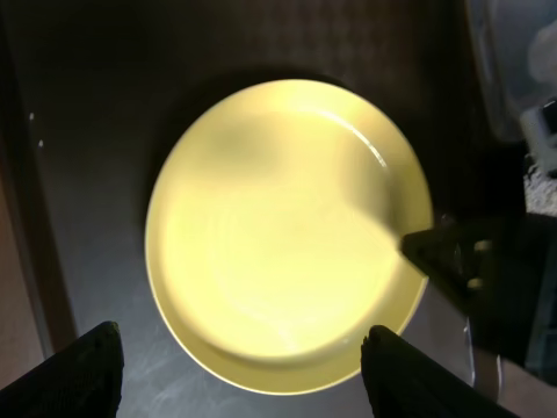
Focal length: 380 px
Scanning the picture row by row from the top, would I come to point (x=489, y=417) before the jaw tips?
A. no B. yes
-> A. no
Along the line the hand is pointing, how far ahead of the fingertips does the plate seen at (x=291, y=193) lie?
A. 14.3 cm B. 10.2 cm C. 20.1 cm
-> A. 14.3 cm
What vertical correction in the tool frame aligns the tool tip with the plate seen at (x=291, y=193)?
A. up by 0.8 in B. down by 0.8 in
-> B. down by 0.8 in
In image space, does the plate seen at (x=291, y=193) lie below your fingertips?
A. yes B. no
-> B. no
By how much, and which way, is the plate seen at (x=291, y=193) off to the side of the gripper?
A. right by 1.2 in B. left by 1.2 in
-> A. right by 1.2 in
